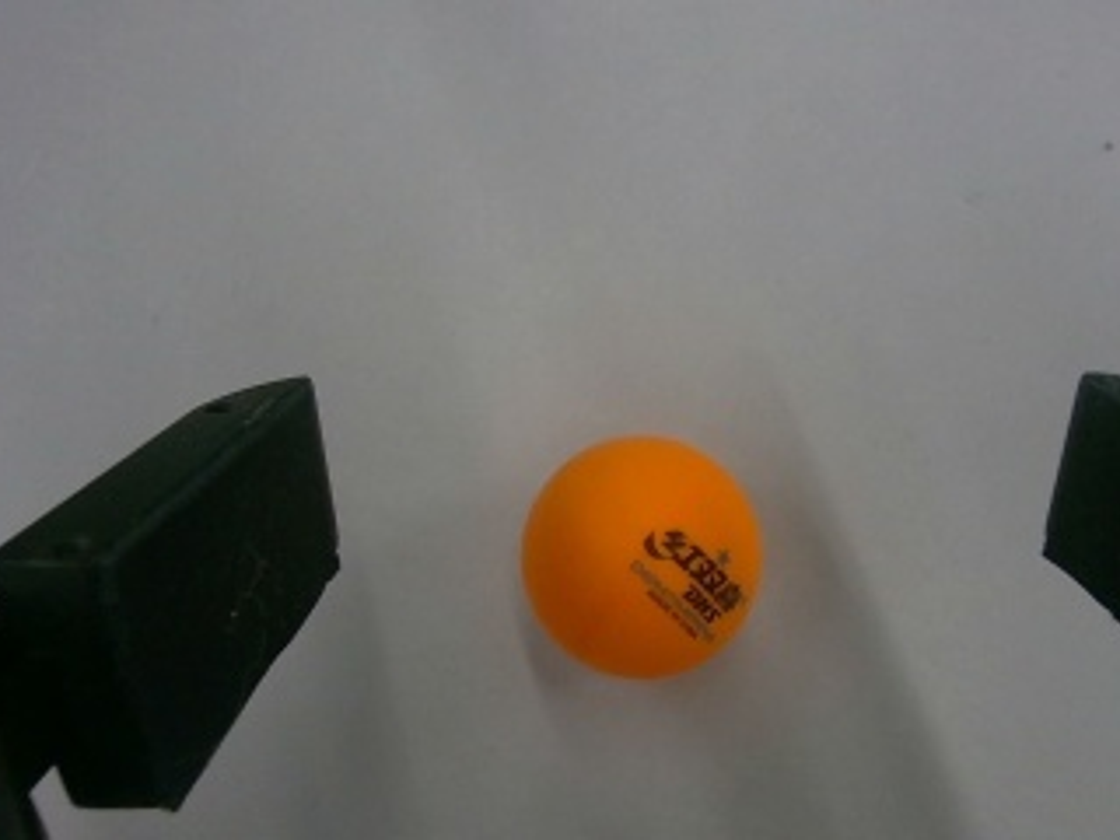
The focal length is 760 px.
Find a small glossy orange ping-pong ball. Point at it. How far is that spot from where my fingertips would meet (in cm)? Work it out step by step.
Where the fingertips would meet: at (695, 463), depth ≈ 11.2 cm
Small glossy orange ping-pong ball: at (638, 533), depth ≈ 11.1 cm
Ahead = object depth - fingertip depth = 11.1 - 11.2 = -0.1 cm
Right of the fingertips ≈ -0.8 cm
Down from the fingertips ≈ 1.0 cm
Total distance = √(ahead² + right² + down²) = √((-0.1)² + (-0.8)² + 1.0²) = 1.3 cm
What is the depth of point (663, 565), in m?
0.11
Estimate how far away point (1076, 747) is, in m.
0.14
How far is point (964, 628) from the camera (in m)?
0.14
